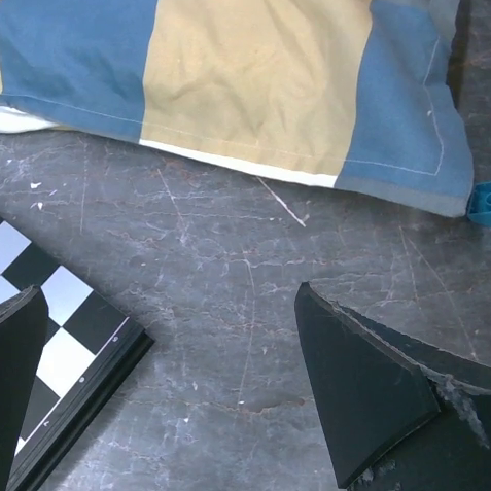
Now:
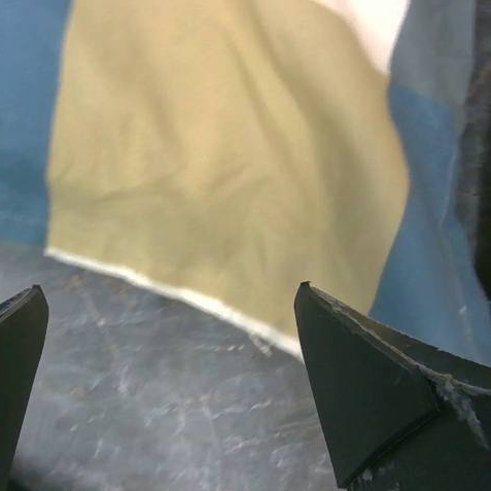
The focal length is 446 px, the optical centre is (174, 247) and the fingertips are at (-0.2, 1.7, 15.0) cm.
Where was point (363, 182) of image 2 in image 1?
[347, 52]
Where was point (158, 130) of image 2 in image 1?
[210, 40]
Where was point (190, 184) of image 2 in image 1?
[230, 71]
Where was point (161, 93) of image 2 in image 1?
[213, 19]
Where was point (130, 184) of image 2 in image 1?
[193, 78]
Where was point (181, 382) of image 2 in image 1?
[229, 240]
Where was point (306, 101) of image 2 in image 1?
[306, 7]
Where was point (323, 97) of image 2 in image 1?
[319, 3]
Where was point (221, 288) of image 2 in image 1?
[257, 152]
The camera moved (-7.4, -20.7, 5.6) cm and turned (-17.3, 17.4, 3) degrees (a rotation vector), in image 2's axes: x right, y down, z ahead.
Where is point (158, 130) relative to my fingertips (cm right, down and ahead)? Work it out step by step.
Match in image 1: (210, 40)
Lens distortion: small
Corrected for the turn = (210, 40) rotated by (17.3, -17.4, -3) degrees = (46, -166)
Shift in y = -166 - 130 = -296 px
Pixels from centre = -166 - 247 = -413 px
Depth = (focal length · move down - pixels from centre · move ahead) / shift = (446 · (-20.7) - (-413) · 5.6) / (-296) = (-9232.2 - (-2312.8)) / (-296) = -6919.4 / (-296) = 23.4 cm
Right of the camera = (x - centre x) · depth / focal length = (158 - 174) · 23.4 / 446 = -0.8 cm
Down from the camera = (y - centre y) · depth / focal length = (130 - 247) · 23.4 / 446 = -6.1 cm
From the fingertips = (right, down, depth) - fingertips = (-0.8, -6.1, 23.4) - (-0.2, 1.7, 15.0) = (-0.6, -7.8, 8.4) cm
Between the fingers? no
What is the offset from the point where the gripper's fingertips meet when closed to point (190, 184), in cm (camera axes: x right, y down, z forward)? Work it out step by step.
Match in image 1: (230, 71)
Lens distortion: small
Corrected for the turn = (230, 71) rotated by (17.3, -17.4, -3) degrees = (74, -116)
Shift in y = -116 - 184 = -300 px
Pixels from centre = -116 - 247 = -363 px
Depth = (focal length · move down - pixels from centre · move ahead) / shift = (446 · (-20.7) - (-363) · 5.6) / (-300) = (-9232.2 - (-2032.8)) / (-300) = -7199.4 / (-300) = 24.0 cm
Right of the camera = (x - centre x) · depth / focal length = (190 - 174) · 24.0 / 446 = 0.9 cm
Down from the camera = (y - centre y) · depth / focal length = (184 - 247) · 24.0 / 446 = -3.4 cm
From the fingertips = (right, down, depth) - fingertips = (0.9, -3.4, 24.0) - (-0.2, 1.7, 15.0) = (1.1, -5.1, 9.0) cm
Between the fingers? no
